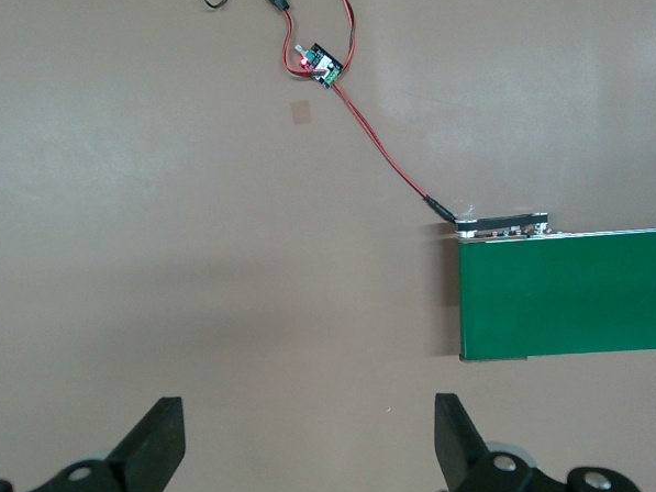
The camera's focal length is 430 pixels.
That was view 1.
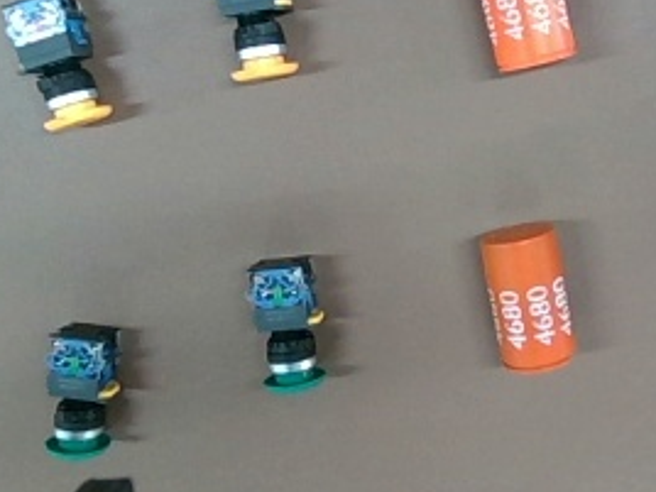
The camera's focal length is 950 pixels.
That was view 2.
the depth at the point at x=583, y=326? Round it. 23 inches
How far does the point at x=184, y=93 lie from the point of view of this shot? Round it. 23 inches
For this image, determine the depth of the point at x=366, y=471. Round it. 25 inches
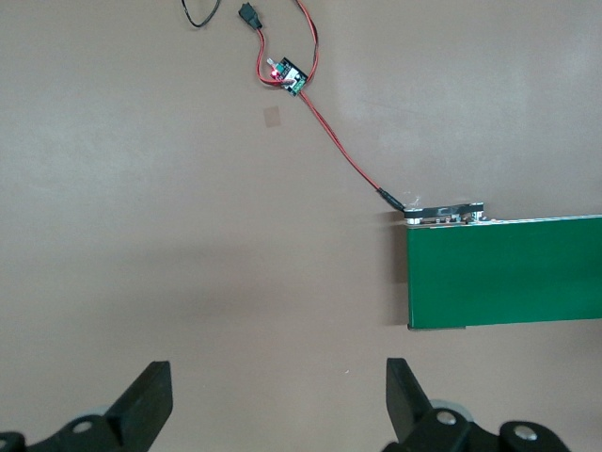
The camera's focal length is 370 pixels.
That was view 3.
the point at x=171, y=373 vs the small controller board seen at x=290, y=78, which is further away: the point at x=171, y=373
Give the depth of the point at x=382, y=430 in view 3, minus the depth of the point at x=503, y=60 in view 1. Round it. 4 inches
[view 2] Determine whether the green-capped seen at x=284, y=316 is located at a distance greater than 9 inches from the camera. yes
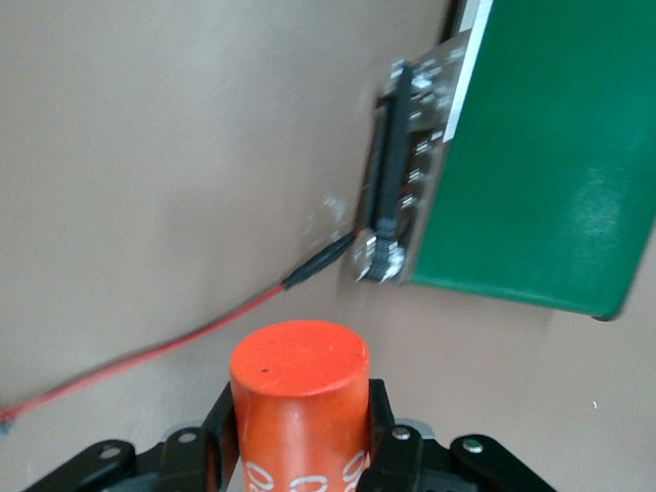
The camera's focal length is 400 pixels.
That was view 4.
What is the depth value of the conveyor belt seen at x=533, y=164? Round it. 8 inches
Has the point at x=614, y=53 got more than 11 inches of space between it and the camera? no
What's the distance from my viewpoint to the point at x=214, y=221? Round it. 10 inches
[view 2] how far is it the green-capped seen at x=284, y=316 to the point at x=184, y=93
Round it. 6 inches
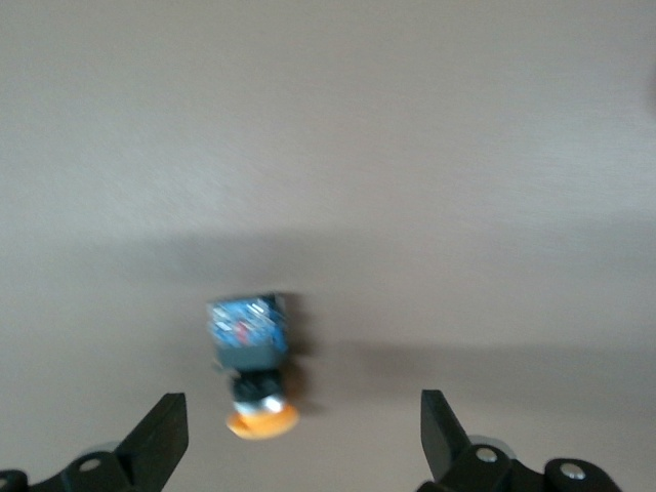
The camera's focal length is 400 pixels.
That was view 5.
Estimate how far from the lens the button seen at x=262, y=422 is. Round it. 9 inches
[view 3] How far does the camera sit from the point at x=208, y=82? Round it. 22 inches
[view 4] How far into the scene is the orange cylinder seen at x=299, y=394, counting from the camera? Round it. 4 inches
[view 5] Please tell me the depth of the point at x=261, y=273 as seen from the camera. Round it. 10 inches
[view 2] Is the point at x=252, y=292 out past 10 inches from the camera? yes
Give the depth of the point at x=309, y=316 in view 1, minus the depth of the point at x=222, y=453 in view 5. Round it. 13 inches
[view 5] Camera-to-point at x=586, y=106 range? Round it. 8 inches
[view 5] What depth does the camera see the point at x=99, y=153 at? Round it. 10 inches
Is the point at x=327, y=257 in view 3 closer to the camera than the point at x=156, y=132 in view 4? no
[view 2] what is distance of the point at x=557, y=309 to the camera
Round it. 21 inches
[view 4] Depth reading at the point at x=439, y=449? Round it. 5 inches
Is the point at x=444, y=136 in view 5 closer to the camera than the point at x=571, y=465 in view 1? yes
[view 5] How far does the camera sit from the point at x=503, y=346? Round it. 9 inches
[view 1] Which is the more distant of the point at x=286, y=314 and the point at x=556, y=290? the point at x=286, y=314
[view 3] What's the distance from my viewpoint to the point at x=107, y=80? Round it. 22 inches
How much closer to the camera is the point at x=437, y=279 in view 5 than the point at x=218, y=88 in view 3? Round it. 13 inches
